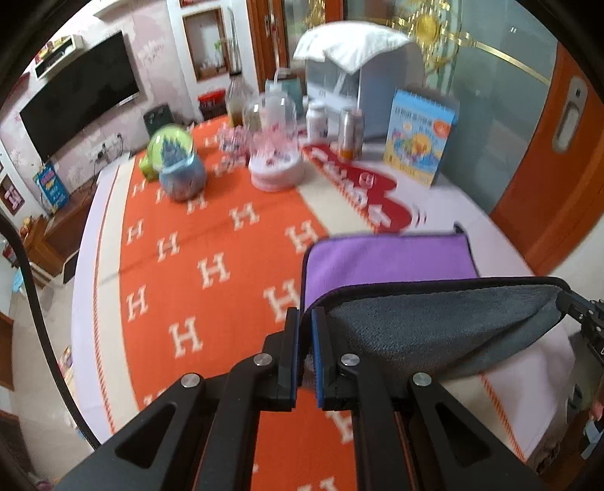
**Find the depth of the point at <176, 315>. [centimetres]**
Close to 29.9 cm.

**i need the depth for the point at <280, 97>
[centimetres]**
I'd estimate 31.8 cm.

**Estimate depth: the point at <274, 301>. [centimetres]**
30.7 cm, roughly.

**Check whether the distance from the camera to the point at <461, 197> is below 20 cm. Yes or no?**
no

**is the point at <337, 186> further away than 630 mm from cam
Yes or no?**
no

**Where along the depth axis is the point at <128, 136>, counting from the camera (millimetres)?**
Close to 1377 mm.

